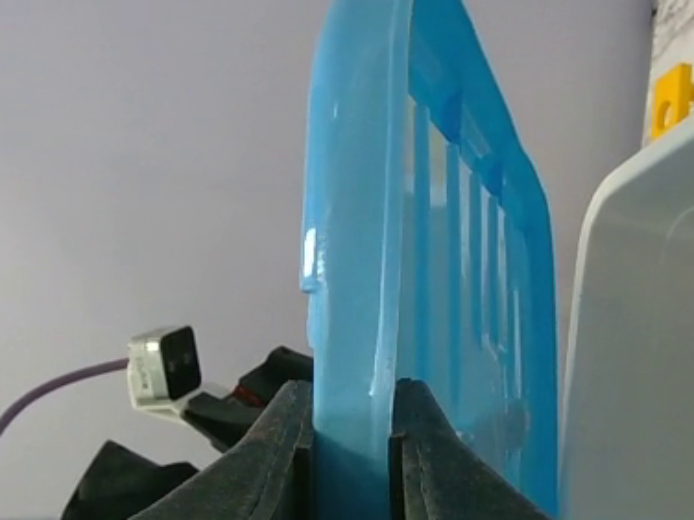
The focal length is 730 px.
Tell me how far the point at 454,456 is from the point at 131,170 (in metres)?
0.756

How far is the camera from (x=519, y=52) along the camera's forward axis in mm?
842

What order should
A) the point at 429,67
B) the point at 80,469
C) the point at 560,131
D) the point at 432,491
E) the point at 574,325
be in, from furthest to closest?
the point at 560,131, the point at 80,469, the point at 574,325, the point at 429,67, the point at 432,491

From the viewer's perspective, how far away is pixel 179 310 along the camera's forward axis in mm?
791

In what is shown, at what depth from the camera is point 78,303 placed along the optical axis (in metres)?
0.784

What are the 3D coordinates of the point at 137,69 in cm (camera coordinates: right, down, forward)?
(-22.6, -20.6, 81.0)

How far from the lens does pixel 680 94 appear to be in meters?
0.526

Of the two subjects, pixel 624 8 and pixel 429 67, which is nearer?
pixel 429 67

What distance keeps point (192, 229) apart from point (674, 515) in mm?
564

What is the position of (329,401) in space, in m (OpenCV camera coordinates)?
(-0.003, 0.022, 0.110)

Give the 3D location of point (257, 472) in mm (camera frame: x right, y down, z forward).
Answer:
(-12, 27, 93)

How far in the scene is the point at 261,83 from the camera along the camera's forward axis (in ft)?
2.686

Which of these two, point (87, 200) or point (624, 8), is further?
point (624, 8)

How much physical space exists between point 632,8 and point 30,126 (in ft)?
2.287

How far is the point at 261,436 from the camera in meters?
0.108

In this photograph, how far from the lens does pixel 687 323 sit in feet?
1.384

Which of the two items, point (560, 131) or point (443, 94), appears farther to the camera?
point (560, 131)

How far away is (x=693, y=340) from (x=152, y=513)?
0.412 m

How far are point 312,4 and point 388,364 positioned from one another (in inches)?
30.75

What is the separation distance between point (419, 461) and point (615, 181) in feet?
1.159

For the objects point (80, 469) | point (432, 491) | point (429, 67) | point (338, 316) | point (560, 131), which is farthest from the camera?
point (560, 131)

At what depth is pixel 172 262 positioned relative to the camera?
795 millimetres

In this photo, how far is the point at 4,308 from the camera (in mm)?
778
